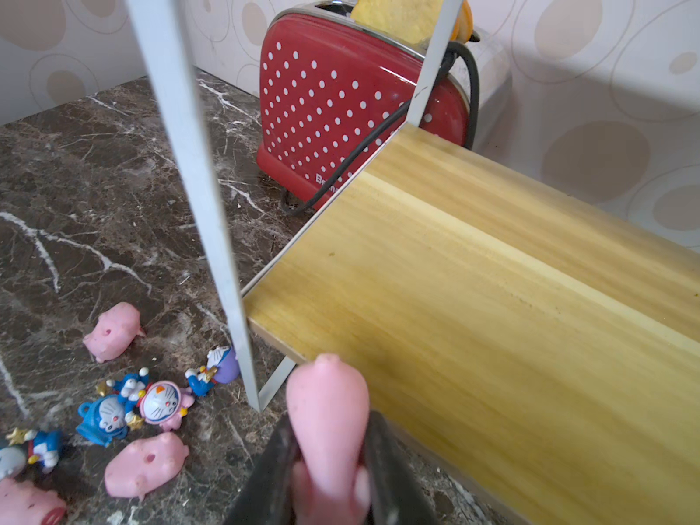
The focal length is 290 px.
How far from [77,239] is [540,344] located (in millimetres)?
430

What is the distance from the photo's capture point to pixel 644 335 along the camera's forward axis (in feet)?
0.516

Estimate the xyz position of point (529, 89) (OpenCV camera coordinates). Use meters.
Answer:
(0.224, -0.203, 0.383)

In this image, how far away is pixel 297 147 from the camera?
1.139ft

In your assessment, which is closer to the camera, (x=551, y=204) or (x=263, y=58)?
(x=551, y=204)

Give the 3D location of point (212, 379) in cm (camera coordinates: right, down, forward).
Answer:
(-11.6, 9.3, 24.1)

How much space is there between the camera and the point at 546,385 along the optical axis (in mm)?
131

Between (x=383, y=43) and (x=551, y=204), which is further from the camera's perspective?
(x=383, y=43)

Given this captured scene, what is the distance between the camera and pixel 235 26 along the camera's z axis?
0.518m

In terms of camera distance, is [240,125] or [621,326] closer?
[621,326]

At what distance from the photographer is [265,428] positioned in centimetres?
24.3

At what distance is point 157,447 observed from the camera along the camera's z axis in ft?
0.658

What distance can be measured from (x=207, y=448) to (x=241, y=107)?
502 millimetres

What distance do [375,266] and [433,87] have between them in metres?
0.159

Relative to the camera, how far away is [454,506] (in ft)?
0.790

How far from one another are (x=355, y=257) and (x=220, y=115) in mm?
470

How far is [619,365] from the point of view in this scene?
0.144 metres
